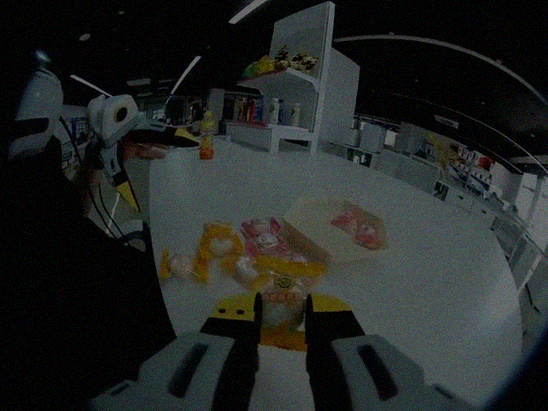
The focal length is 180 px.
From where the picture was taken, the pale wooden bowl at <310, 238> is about 27 centimetres away.
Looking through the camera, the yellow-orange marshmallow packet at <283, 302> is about 10 centimetres away.
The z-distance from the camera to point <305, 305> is 10 centimetres.
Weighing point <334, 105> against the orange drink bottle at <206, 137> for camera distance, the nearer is the orange drink bottle at <206, 137>.
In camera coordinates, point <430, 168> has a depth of 80 centimetres.
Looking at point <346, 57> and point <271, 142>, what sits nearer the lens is point <271, 142>.
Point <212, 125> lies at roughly 69 centimetres from the camera.
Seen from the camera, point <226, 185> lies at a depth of 50 centimetres.
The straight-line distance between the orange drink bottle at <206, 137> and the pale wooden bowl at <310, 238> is 67 centimetres.
